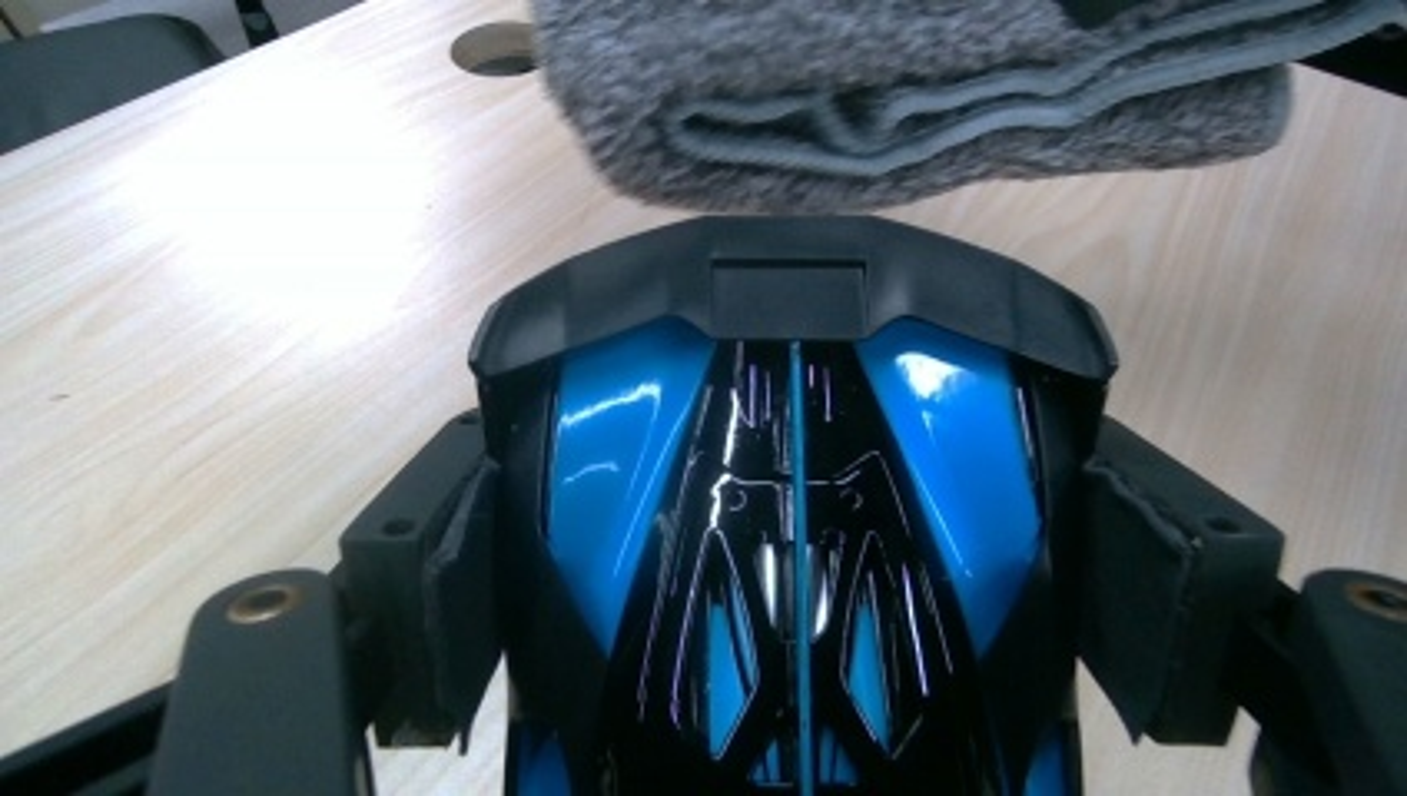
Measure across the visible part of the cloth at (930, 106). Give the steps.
Physical size ≈ 14.2 cm
Opposite edges: (559, 106), (1289, 106)
Size in pixels = 1289 - 559 = 730 px
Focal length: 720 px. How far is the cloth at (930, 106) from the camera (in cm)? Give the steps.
Distance = focal length * physical size / size in pixels = 720 * 14.2 / 730 = 14.0 cm
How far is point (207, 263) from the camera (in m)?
0.250
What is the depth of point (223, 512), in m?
0.195
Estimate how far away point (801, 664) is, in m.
0.068
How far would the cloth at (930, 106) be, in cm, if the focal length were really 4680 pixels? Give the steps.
Distance = focal length * physical size / size in pixels = 4680 * 14.2 / 730 = 91.0 cm
